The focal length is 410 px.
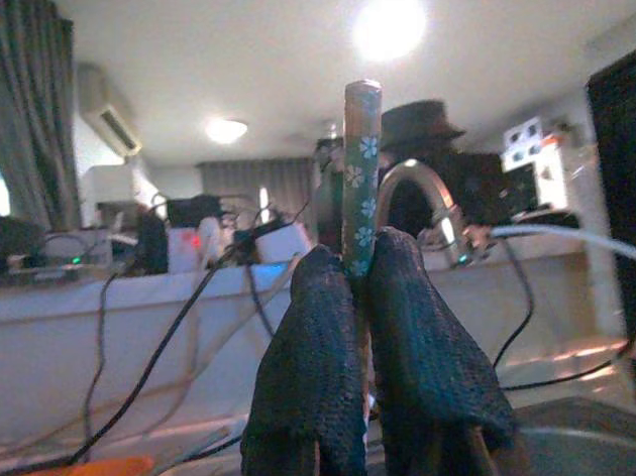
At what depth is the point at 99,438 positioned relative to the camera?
47.1 centimetres

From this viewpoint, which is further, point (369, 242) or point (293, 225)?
point (293, 225)

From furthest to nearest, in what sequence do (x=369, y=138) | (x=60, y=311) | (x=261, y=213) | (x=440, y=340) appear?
(x=261, y=213) → (x=60, y=311) → (x=369, y=138) → (x=440, y=340)

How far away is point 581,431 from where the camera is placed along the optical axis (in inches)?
20.17

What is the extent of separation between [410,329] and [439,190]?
1.160 ft

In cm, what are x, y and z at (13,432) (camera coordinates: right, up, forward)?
(-35.7, -22.8, 48.2)

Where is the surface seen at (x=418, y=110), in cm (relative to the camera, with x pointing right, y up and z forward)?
(20.6, 26.3, 83.8)

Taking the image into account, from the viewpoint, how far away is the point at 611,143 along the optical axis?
523mm

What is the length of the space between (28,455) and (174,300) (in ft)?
0.776

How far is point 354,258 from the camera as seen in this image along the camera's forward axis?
3.65 inches

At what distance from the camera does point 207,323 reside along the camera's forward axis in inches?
21.50

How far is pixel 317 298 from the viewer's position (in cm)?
7.4

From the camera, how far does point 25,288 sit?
1.517 ft

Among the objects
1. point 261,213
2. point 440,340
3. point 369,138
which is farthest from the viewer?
point 261,213

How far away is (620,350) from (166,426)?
620 millimetres

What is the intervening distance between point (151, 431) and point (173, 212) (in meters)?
0.296

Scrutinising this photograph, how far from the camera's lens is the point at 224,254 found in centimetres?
55.9

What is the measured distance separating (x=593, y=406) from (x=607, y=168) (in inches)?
12.70

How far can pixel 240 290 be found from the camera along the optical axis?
1.790ft

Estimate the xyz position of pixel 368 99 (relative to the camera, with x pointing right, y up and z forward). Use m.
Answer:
(0.011, 0.029, 0.086)

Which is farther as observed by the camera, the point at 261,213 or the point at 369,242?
the point at 261,213

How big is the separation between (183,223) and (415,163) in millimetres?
343

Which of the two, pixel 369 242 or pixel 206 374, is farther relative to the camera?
pixel 206 374
